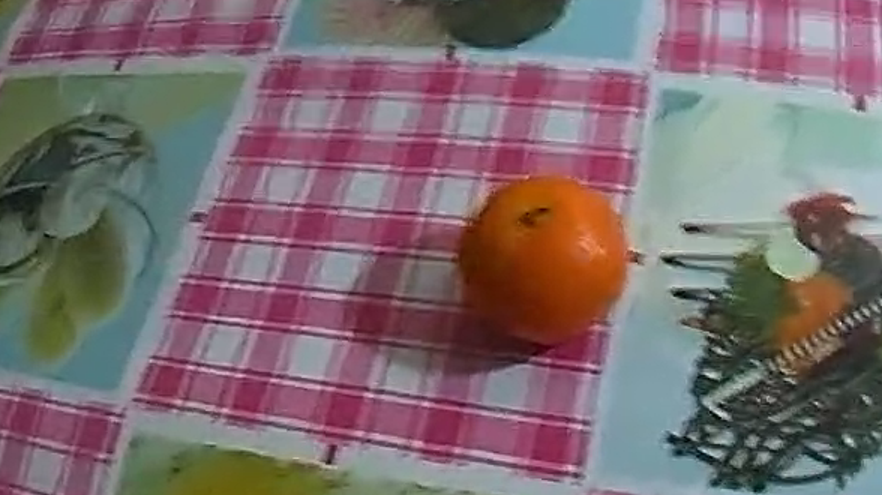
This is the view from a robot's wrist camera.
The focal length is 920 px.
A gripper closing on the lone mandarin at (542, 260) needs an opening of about 4.1 cm.
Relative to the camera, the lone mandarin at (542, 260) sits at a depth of 20.5 cm.
